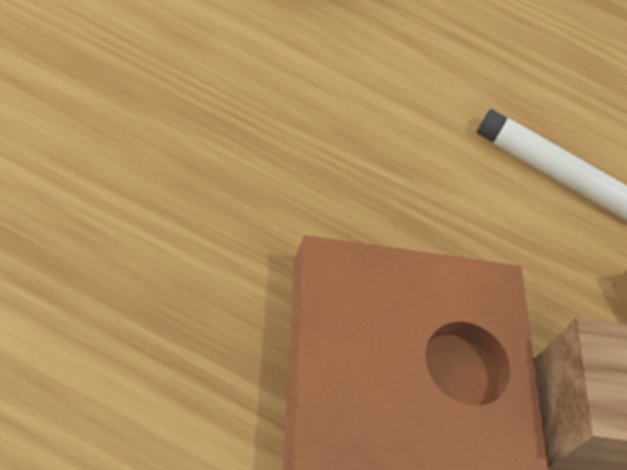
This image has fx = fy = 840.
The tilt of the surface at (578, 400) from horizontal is 90 deg.
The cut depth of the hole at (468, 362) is 0.5 inches.
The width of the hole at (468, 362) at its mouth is 1.4 inches.
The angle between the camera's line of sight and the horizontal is 55 deg.
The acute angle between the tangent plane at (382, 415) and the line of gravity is 90 deg.
